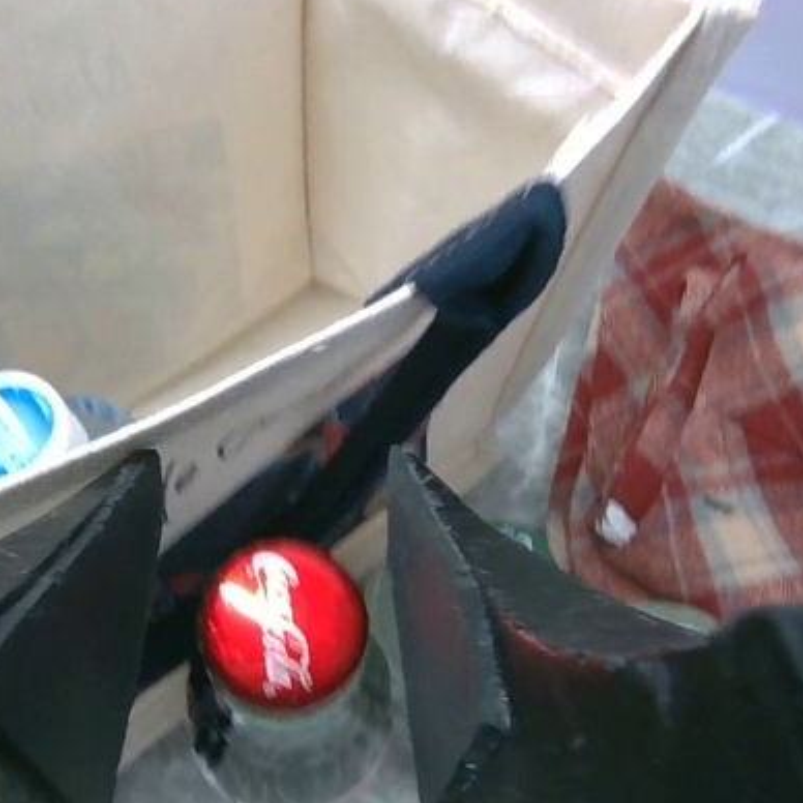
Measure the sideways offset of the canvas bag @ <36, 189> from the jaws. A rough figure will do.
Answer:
9 centimetres to the left
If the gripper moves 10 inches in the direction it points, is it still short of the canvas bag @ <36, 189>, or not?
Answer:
no
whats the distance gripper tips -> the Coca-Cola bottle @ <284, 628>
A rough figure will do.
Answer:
3 centimetres
